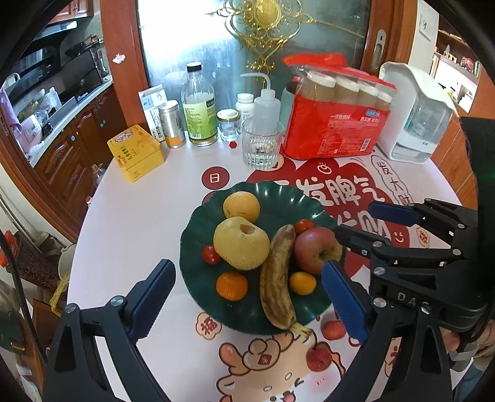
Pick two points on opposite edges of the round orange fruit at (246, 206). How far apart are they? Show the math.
Physical span ≈ 5.4 cm
Opposite edges: (223, 202), (260, 209)
Span in pixels = √((260 − 223)² + (209 − 202)²) = 38 px
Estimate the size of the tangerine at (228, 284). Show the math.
Physical span ≈ 3.9 cm
Opposite edges: (217, 279), (246, 293)
Span in pixels = √((246 − 217)² + (293 − 279)²) = 32 px
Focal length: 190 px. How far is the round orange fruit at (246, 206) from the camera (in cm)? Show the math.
Depth = focal length × physical span ÷ span in pixels = 190 × 5.4 ÷ 38 = 27.0 cm
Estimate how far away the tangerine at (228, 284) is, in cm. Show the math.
Depth = focal length × physical span ÷ span in pixels = 190 × 3.9 ÷ 32 = 23.2 cm
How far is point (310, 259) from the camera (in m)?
0.223
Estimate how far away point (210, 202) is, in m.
0.305
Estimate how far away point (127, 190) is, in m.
0.354
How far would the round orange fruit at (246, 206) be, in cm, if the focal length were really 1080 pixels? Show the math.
Depth = focal length × physical span ÷ span in pixels = 1080 × 5.4 ÷ 38 = 153.5 cm
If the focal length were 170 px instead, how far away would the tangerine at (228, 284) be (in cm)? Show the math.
Depth = focal length × physical span ÷ span in pixels = 170 × 3.9 ÷ 32 = 20.7 cm
